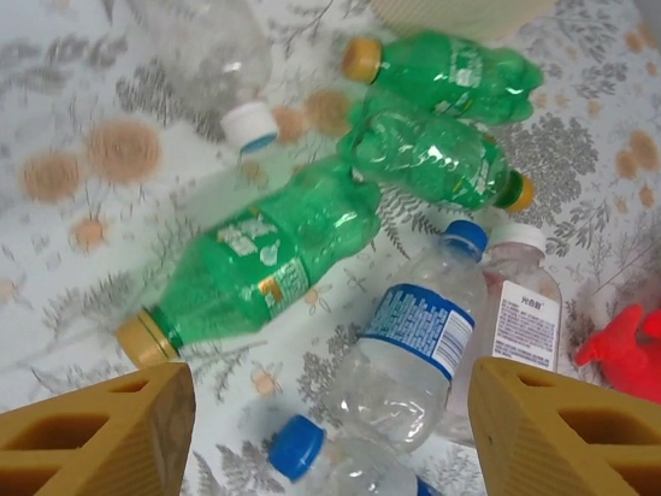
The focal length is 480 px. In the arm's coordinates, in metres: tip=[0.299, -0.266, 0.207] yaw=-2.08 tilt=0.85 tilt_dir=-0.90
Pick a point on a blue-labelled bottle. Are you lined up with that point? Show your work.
Blue-labelled bottle: pixel (418, 334)
Spot straight below the gripper: (192, 374)
Error right in the picture ≈ 0.118 m
Error up in the picture ≈ 0.021 m
Picture right, in the arm's axes = (cos(yaw), sin(yaw)) = (cos(-2.08), sin(-2.08)) = (-0.487, -0.873)
Picture up, in the arm's axes = (-sin(yaw), cos(yaw)) = (0.873, -0.487)
Move = error right * picture right + error up * picture up = 0.118 * (-0.487, -0.873) + 0.021 * (0.873, -0.487) = (-0.039, -0.113) m
Target = tip + move = (0.299, -0.266) + (-0.039, -0.113) = (0.260, -0.379) m
Length of the move = sqrt((-0.039)^2 + (-0.113)^2) = 0.120 m
Lined up (within 0.02 m)? 0.120 >= 0.02, so no
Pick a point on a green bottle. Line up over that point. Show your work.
Green bottle: pixel (269, 257)
Spot straight below the gripper: (192, 374)
Error right in the picture ≈ 0.025 m
Error up in the picture ≈ 0.056 m
Picture right, in the arm's axes = (cos(yaw), sin(yaw)) = (cos(-2.08), sin(-2.08)) = (-0.487, -0.873)
Picture up, in the arm's axes = (-sin(yaw), cos(yaw)) = (0.873, -0.487)
Move = error right * picture right + error up * picture up = 0.025 * (-0.487, -0.873) + 0.056 * (0.873, -0.487) = (0.037, -0.049) m
Target = tip + move = (0.299, -0.266) + (0.037, -0.049) = (0.336, -0.315) m
Length of the move = sqrt(0.037^2 + (-0.049)^2) = 0.061 m
Lined up before moving (within 0.02 m)? 0.061 >= 0.02, so no
